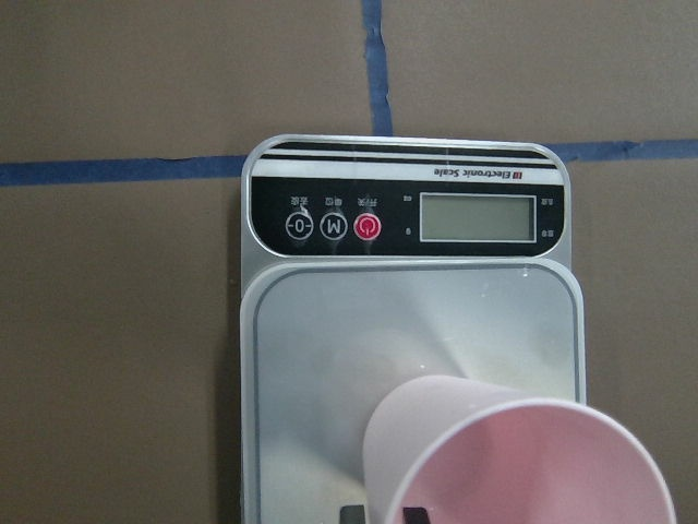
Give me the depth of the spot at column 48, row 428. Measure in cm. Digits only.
21.7
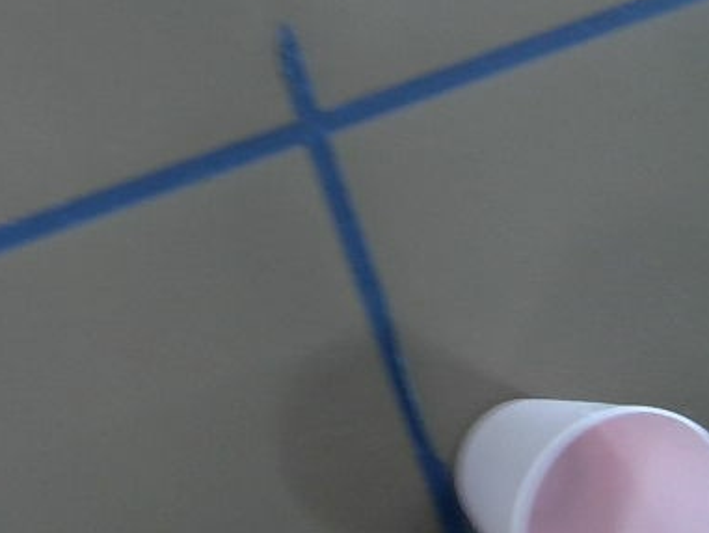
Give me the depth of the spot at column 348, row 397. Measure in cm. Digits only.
34.3
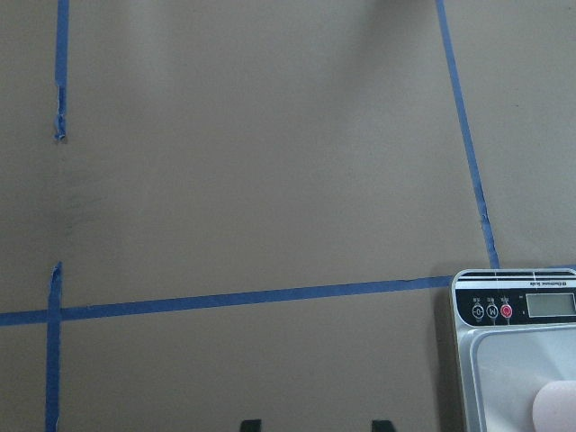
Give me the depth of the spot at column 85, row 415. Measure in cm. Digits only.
31.7
